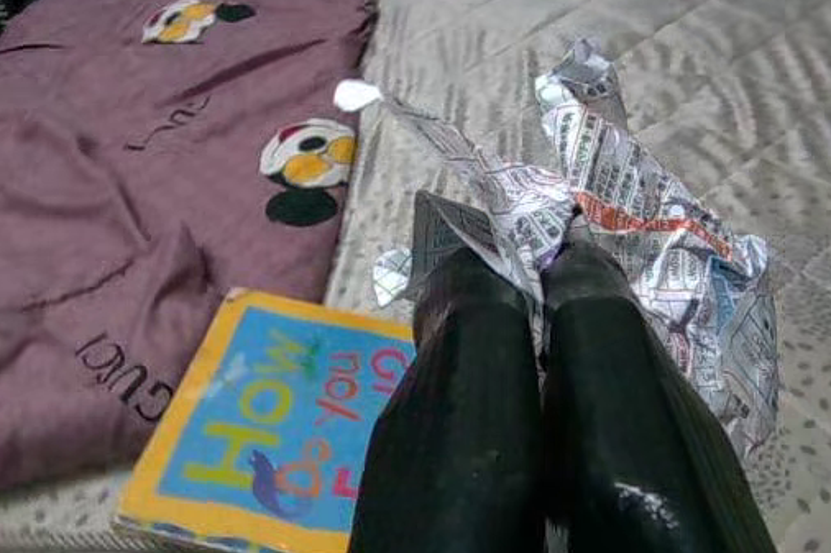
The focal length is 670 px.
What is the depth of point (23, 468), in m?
0.411
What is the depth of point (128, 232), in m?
0.540
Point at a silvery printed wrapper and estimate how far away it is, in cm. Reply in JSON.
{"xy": [693, 271], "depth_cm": 12.2}
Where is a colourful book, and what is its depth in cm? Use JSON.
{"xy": [248, 468], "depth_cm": 39.1}
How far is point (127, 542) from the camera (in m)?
0.393
